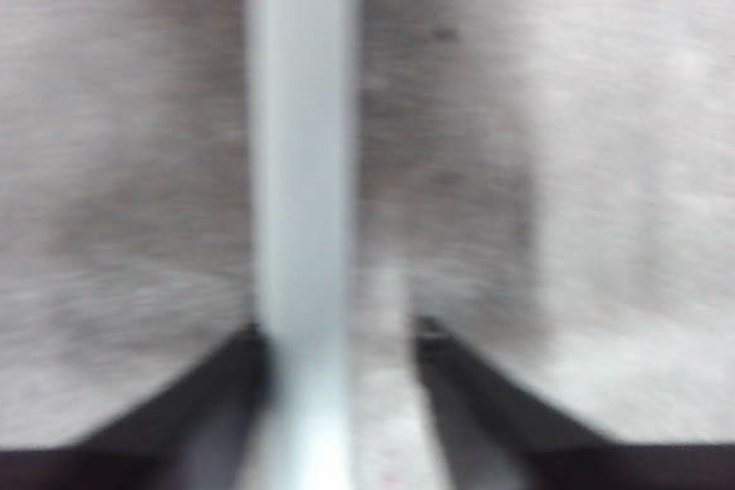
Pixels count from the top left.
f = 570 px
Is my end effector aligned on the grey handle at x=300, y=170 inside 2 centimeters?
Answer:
no
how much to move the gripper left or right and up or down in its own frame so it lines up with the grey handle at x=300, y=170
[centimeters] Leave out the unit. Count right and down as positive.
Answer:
[-0.9, -4.0]
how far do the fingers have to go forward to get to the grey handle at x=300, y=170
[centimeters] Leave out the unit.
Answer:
0.6
